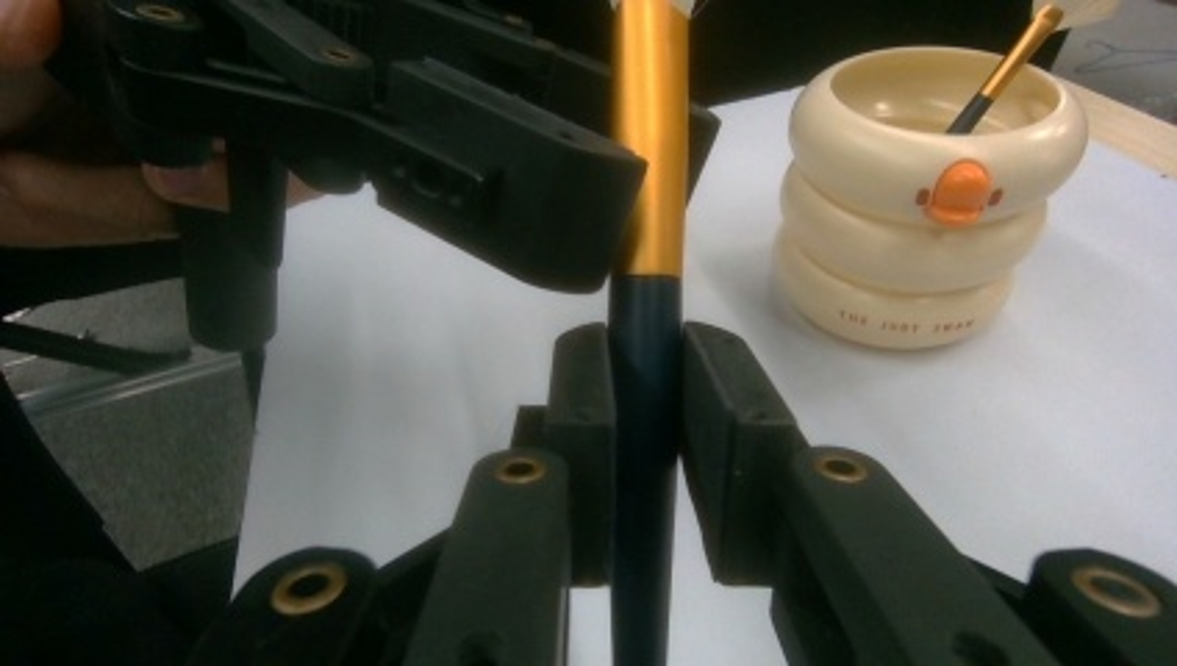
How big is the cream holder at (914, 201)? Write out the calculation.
Real size: about 12.8 cm
Edge pixels: (905, 347), (951, 48)
Size in the image = sqrt((951 - 905)^2 + (347 - 48)^2) = 303 px
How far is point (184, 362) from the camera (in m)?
1.268
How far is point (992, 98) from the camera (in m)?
0.238
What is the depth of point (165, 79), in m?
0.082
